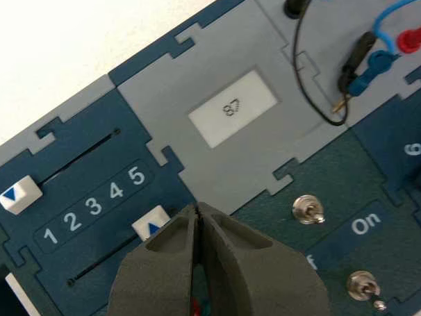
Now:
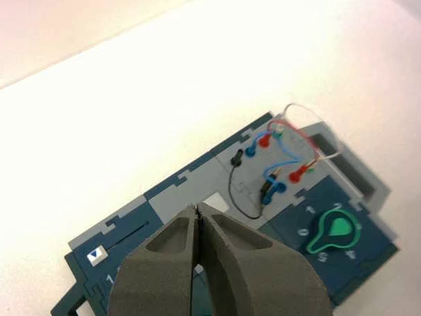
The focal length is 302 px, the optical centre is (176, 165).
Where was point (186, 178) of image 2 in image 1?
[193, 40]
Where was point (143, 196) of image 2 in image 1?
[108, 79]
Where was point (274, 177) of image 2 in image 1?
[370, 40]
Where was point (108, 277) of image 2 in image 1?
[48, 233]
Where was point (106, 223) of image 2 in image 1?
[37, 133]
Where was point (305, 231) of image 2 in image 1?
[418, 148]
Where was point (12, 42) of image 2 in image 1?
out of view
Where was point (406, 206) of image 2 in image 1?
out of view
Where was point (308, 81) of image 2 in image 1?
out of view
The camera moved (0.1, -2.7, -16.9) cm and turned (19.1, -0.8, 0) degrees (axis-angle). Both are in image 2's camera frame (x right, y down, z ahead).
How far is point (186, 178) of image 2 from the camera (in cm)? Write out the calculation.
Match in image 1: (193, 40)
Lens distortion: small
With the camera's turn undone = (193, 40) rotated by (-19.1, 0.8, 0) degrees = (196, 147)
Disparity in y = 147 − 178 = -31 px
Pixels from centre = 147 − 165 = -18 px
Depth = (focal length × move down − pixels from centre × move ahead) ÷ disparity = (302 × (-2.7) − (-18) × (-16.9)) ÷ (-31) = (-815.4 − 304.2) ÷ (-31) = -1119.6 ÷ (-31) = 36.1 cm
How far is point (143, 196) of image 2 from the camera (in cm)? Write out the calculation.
Match in image 1: (108, 79)
Lens distortion: small
With the camera's turn undone = (108, 79) rotated by (-19.1, 0.8, 0) degrees = (115, 182)
Disparity in x = 115 − 143 = -28 px
Pixels from centre = 115 − 176 = -61 px
Depth = (focal length × move right − pixels from centre × move ahead) ÷ disparity = (302 × 0.1 − (-61) × (-16.9)) ÷ (-28) = (30.2 − 1030.9) ÷ (-28) = -1000.7 ÷ (-28) = 35.7 cm
